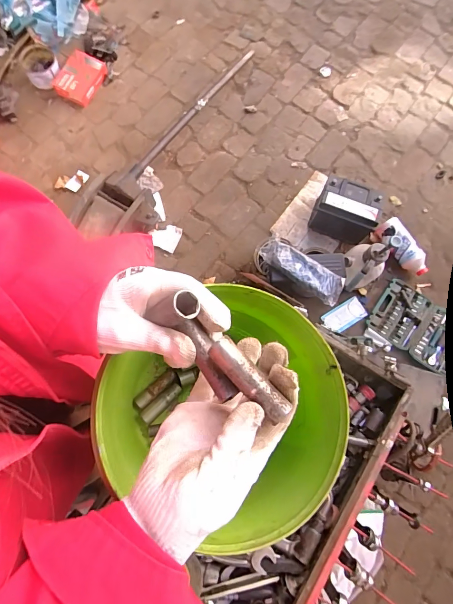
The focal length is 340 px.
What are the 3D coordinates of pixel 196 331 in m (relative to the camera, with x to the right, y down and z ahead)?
(-0.025, 0.025, 0.292)

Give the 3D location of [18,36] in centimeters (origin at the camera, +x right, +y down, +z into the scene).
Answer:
(-91.9, -117.3, 151.1)

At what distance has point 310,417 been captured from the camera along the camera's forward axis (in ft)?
1.372

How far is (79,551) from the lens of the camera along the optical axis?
23.6 centimetres

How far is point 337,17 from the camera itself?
1684 millimetres

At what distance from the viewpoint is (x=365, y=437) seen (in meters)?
0.600

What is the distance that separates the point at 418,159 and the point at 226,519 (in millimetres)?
1700

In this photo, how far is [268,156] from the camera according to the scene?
150.4 centimetres

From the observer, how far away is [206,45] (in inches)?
63.75

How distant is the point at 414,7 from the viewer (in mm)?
1706

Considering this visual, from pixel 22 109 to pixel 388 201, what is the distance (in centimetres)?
163.6

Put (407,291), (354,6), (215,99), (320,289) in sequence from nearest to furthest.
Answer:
(320,289) < (407,291) < (215,99) < (354,6)

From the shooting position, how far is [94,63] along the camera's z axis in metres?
1.500

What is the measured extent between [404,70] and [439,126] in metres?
0.325

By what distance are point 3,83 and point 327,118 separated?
1425mm

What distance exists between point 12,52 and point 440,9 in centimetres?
207.8

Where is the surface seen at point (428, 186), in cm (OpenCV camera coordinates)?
(86.7, -49.6, 146.3)

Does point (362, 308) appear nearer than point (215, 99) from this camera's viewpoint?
Yes

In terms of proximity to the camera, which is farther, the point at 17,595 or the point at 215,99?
the point at 215,99

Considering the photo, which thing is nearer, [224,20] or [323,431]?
[323,431]

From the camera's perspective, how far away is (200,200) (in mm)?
1424

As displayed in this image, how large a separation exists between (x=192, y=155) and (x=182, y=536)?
4.930ft

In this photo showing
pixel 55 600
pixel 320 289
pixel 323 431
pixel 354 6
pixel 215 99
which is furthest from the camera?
pixel 354 6
